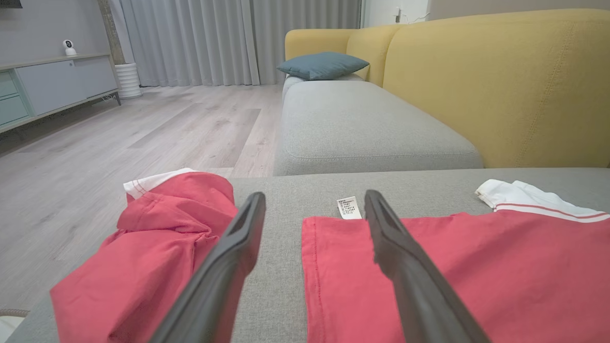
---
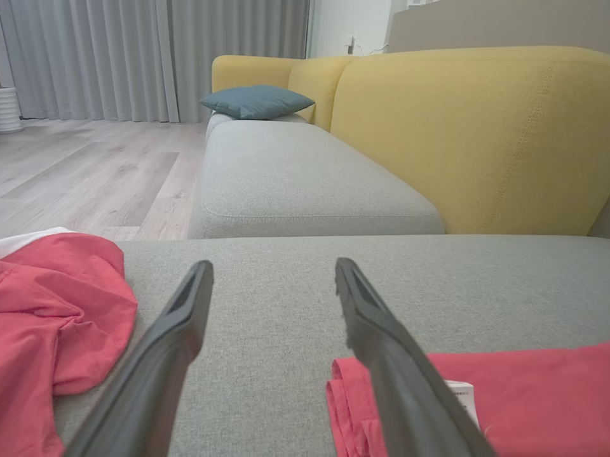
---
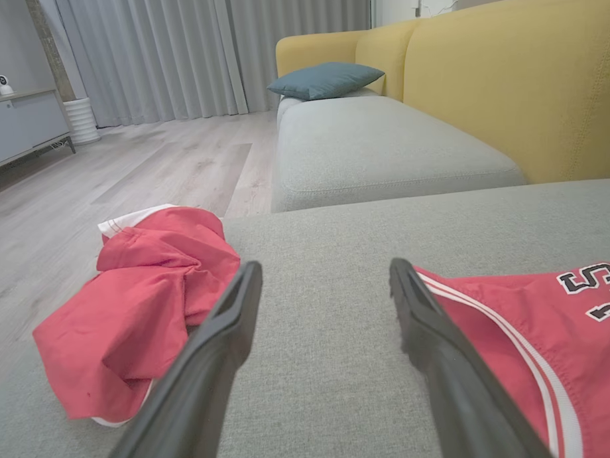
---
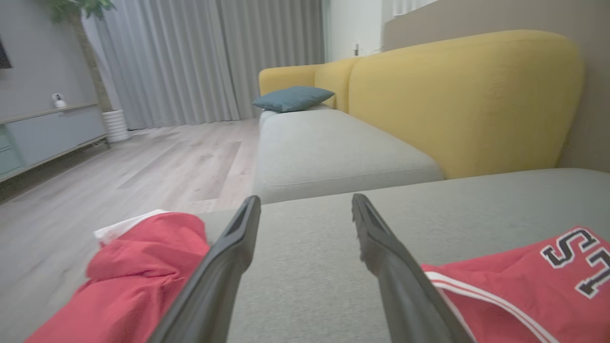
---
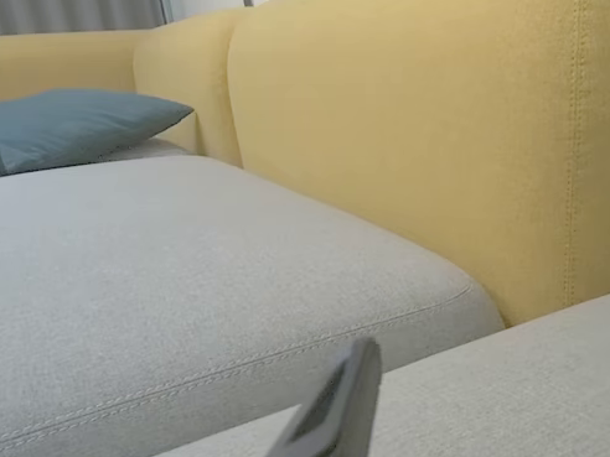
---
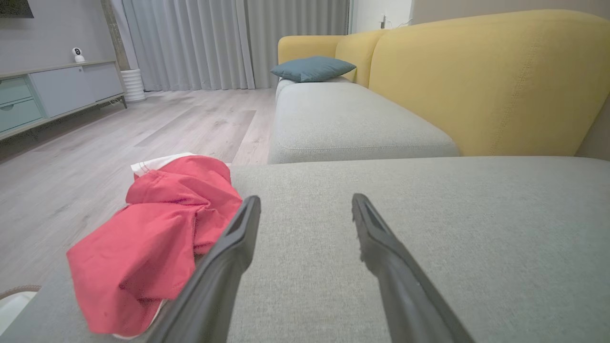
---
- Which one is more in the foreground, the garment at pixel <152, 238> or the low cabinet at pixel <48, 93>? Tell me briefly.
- The garment is closer to the camera.
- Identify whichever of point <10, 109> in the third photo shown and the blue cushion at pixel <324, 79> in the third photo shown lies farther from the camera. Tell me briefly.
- Point <10, 109> in the third photo shown is more distant.
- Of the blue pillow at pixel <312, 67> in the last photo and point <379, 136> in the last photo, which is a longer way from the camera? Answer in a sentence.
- The blue pillow at pixel <312, 67> in the last photo is deeper.
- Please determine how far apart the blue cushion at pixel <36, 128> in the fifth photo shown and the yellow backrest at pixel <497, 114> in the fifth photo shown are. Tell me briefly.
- Somewhere around 121.3 cm.
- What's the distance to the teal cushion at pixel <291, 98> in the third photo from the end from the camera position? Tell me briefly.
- I'd estimate 168.2 cm.
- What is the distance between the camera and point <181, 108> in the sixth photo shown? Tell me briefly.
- Somewhere near 250.1 cm.
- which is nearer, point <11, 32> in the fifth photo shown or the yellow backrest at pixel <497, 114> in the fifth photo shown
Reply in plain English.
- The yellow backrest at pixel <497, 114> in the fifth photo shown, it seems.
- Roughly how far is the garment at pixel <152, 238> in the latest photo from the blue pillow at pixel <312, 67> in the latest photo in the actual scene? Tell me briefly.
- Straight line: 167.0 cm.
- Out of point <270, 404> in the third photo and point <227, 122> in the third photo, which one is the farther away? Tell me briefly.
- The farther one is point <227, 122> in the third photo.
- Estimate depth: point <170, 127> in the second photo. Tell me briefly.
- It's about 314.4 cm away.
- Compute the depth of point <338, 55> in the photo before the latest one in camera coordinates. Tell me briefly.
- Looks like 96.6 cm.
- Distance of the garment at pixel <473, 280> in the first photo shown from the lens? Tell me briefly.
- I'd say 23.0 cm.
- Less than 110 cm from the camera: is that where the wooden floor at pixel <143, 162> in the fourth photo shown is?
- no
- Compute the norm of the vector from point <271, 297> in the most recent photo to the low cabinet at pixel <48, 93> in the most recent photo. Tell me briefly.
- It's about 249.3 cm.
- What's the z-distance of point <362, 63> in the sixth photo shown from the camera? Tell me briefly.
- Roughly 165.6 cm.
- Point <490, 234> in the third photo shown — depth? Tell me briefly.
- I'd say 36.6 cm.
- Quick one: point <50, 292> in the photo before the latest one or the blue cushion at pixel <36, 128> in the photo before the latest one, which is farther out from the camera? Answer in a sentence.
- My answer is the blue cushion at pixel <36, 128> in the photo before the latest one.
